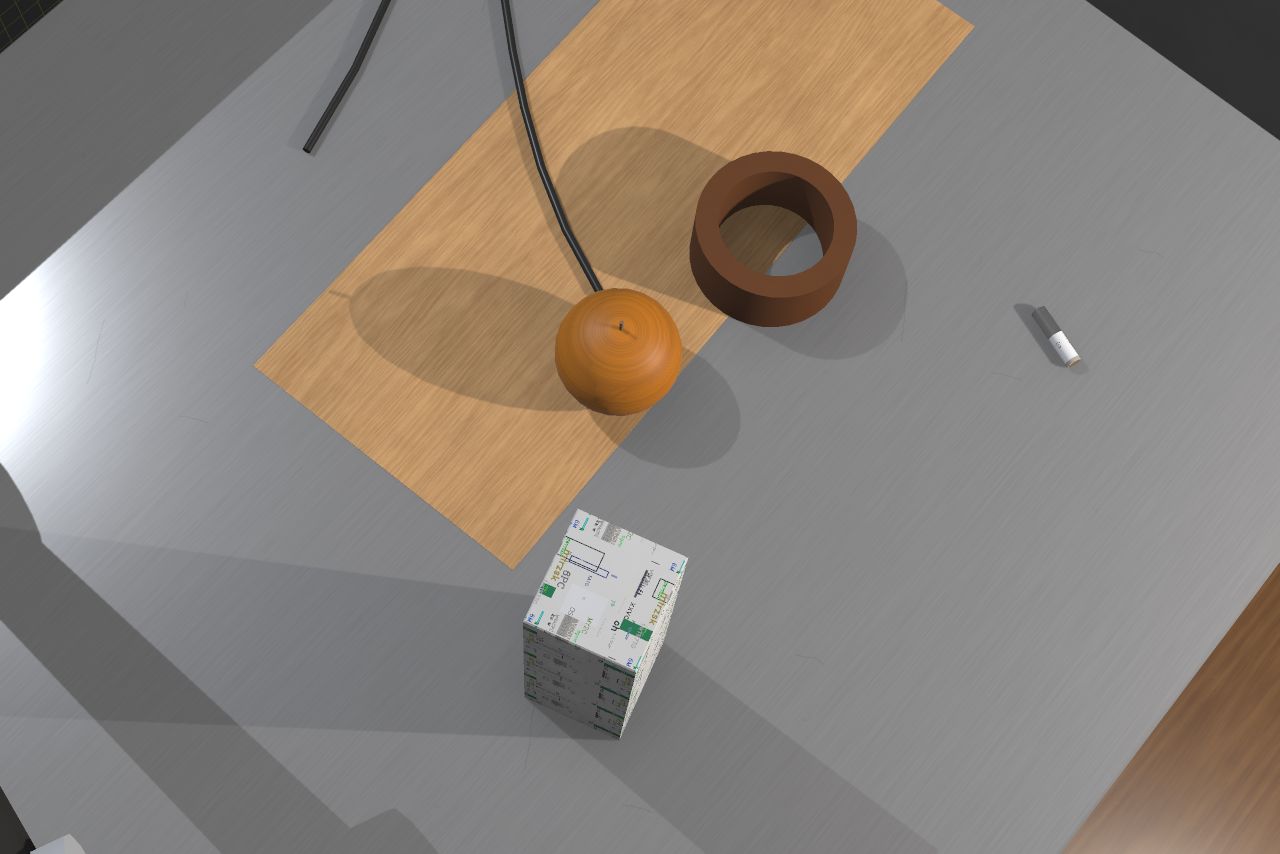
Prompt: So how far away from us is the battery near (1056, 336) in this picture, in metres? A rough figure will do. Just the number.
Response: 1.2

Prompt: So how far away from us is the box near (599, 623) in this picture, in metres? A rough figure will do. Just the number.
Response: 0.9

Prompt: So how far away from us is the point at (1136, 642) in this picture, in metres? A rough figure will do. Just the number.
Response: 1.1

